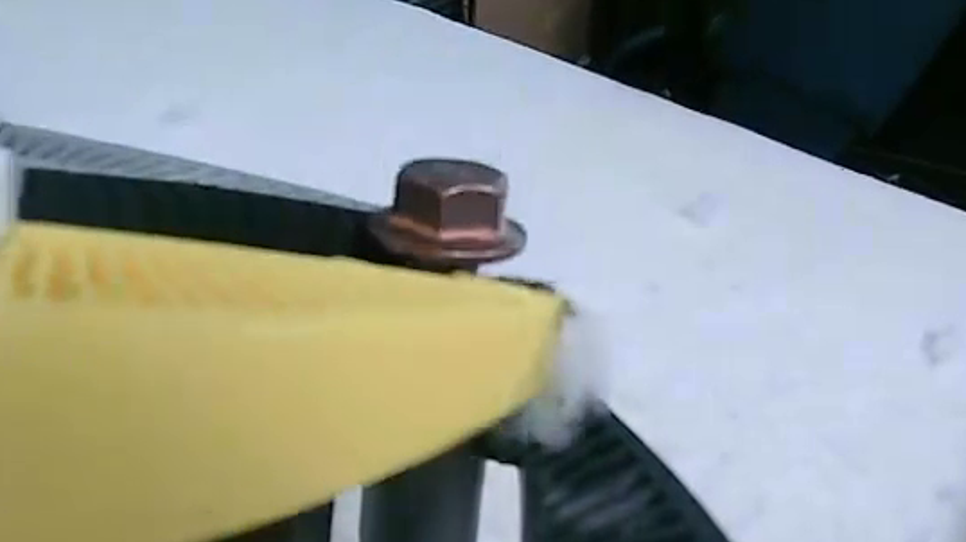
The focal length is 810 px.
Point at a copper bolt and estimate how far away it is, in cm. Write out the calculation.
Pixel: (447, 221)
Edges: (447, 160), (447, 266)
Apparent span = 266 - 160 = 106 px
True span ≈ 1.4 cm
Depth = focal length * true span / apparent span = 810 * 1.4 / 106 = 10.7 cm
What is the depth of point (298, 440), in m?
0.07
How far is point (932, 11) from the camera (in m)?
0.40
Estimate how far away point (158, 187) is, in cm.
10.7
